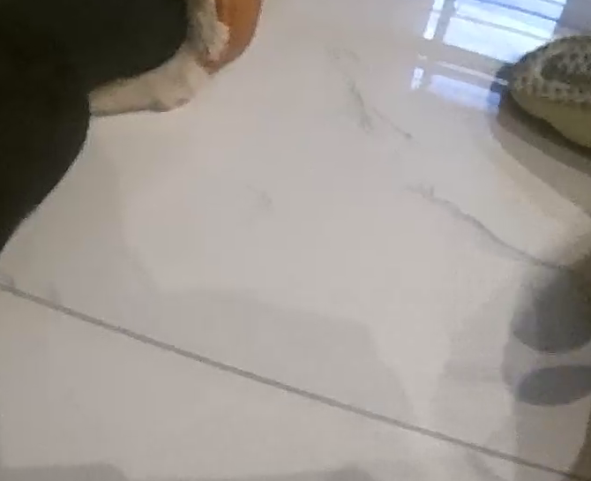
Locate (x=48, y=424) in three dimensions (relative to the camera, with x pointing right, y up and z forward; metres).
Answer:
(-0.097, -0.065, 0.231)

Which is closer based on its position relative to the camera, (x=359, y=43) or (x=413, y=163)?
(x=413, y=163)

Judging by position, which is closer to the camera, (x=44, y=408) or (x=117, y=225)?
(x=44, y=408)

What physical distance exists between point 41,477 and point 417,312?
0.552 ft

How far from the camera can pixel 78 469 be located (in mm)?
220

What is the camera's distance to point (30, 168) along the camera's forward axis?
235mm

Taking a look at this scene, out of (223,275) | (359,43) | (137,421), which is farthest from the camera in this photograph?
(359,43)

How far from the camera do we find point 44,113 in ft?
0.777

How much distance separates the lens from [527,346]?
0.878ft

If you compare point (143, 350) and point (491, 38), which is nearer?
point (143, 350)

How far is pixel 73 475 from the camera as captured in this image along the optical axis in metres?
0.218

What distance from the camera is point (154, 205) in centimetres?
30.7

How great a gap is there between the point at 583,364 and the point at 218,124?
22.2 cm

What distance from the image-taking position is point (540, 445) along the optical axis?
0.774ft

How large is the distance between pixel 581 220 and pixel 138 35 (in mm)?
253

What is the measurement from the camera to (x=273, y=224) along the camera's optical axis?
0.303 metres

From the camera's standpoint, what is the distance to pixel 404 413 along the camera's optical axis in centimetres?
24.3

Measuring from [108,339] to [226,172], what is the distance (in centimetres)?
10.6

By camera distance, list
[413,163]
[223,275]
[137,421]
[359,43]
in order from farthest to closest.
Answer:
[359,43] → [413,163] → [223,275] → [137,421]

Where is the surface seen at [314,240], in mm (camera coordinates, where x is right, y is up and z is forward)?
(9, 0, 298)

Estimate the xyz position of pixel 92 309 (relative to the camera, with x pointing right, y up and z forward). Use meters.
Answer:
(-0.087, -0.026, 0.266)

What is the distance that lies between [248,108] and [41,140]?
0.474 ft

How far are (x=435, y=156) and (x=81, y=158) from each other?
18.7 centimetres
